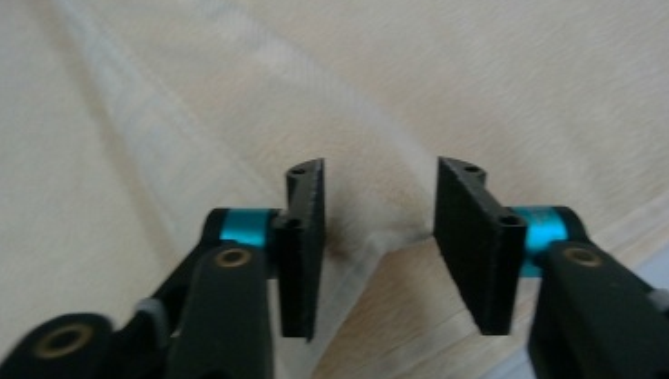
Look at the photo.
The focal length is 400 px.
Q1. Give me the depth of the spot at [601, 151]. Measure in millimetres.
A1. 137mm

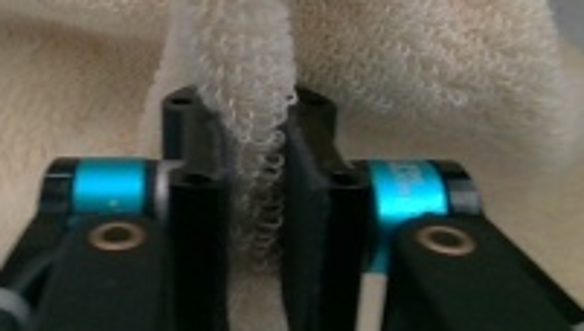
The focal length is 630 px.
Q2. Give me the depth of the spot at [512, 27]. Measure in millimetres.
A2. 120mm

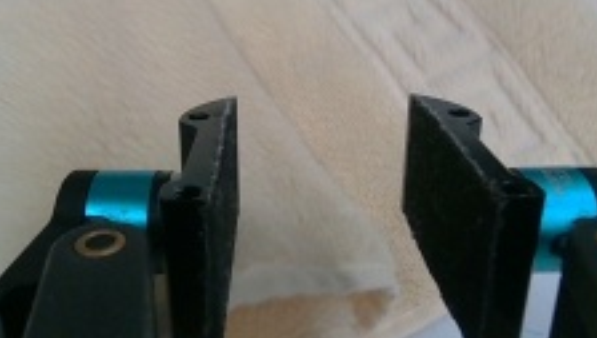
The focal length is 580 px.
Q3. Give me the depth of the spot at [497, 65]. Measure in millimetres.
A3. 209mm

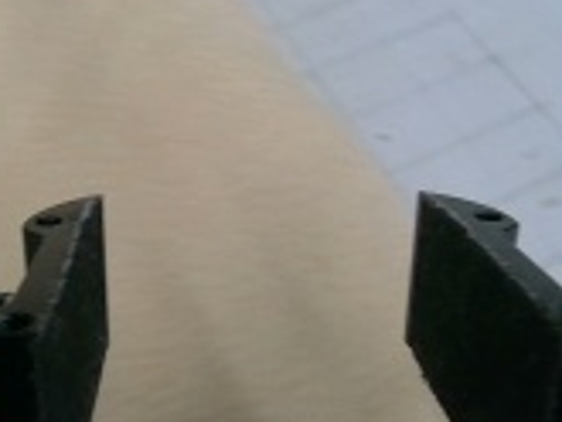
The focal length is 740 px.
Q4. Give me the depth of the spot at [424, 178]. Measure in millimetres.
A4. 196mm

